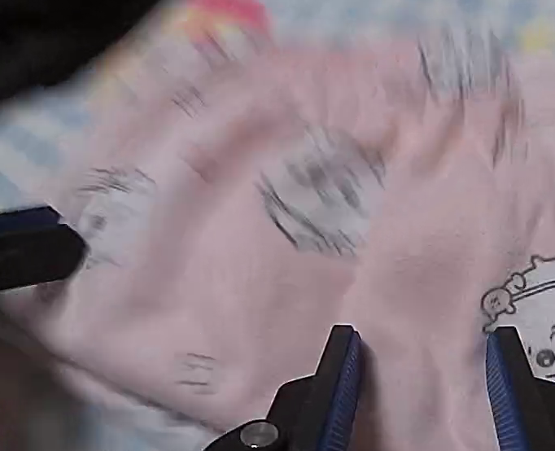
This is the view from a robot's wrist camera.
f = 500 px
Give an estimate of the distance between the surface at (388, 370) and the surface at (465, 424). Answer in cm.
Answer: 2.5 centimeters.
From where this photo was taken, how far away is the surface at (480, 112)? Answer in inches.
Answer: 6.4 inches.
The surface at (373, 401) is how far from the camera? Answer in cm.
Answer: 12.2 centimeters.
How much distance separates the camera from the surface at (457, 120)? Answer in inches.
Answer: 6.5 inches.
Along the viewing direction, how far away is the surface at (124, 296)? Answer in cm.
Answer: 16.5 centimeters.
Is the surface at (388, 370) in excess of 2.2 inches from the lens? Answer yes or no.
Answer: Yes.
